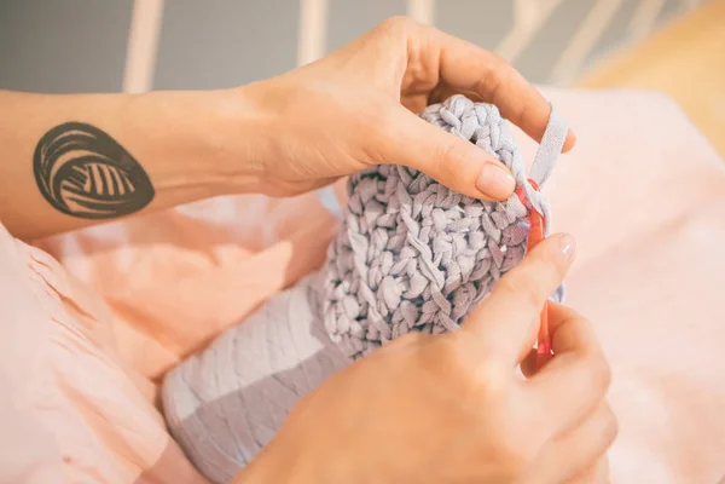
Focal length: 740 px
Q1. Can I get the width of the crocheted gray basket? [metres]
A1. 0.114

Q2. Estimate how far from the lens the crocheted gray basket is. [metres]
A2. 0.353

